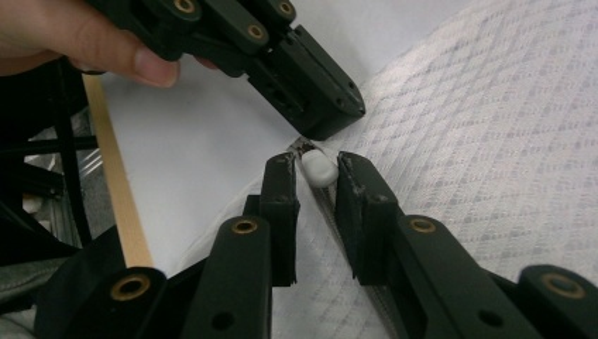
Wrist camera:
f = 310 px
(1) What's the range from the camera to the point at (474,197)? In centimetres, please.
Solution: 10.4
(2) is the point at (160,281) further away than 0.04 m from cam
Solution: Yes
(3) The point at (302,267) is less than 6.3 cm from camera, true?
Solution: No
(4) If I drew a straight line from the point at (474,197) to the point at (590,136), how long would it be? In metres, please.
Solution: 0.040
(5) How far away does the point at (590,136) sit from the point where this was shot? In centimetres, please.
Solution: 9.8
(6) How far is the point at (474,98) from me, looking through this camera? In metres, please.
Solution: 0.116
